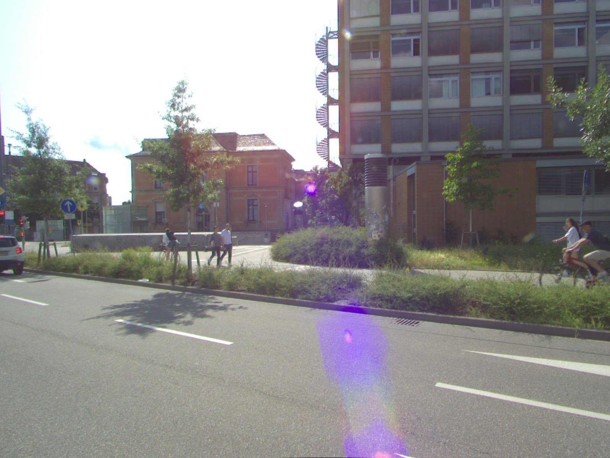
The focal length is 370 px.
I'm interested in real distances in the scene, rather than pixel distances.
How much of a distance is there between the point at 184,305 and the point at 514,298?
6.73 metres

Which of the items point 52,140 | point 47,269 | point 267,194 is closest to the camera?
point 47,269

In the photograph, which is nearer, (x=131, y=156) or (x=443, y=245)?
(x=443, y=245)

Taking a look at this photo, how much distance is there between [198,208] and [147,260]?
3.36 meters

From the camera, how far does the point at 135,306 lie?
8501 millimetres

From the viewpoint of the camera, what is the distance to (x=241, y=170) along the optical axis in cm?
4764

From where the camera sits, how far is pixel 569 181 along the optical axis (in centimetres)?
1950

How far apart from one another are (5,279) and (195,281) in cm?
777

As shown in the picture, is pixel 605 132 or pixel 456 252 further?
pixel 456 252

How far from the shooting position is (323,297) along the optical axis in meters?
8.26

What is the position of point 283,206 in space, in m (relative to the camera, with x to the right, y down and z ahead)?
(-2.60, -2.67, 46.92)

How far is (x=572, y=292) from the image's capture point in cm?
607

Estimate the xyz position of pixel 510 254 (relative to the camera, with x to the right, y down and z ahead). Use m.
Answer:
(7.85, 0.94, 13.85)

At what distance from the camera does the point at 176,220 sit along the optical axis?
49.1m

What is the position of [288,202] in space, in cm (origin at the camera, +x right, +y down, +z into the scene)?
(-215, -330, 4987)

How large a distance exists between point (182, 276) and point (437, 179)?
15.1 meters

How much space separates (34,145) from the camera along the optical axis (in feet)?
61.5

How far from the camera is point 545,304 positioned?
6.13 metres

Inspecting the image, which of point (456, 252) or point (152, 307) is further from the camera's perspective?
point (456, 252)

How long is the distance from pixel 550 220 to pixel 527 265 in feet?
32.6

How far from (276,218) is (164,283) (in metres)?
35.4

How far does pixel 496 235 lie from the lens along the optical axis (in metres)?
20.1

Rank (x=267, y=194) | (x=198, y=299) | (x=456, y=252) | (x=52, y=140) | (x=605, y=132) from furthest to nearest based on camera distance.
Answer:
(x=267, y=194) → (x=52, y=140) → (x=456, y=252) → (x=198, y=299) → (x=605, y=132)
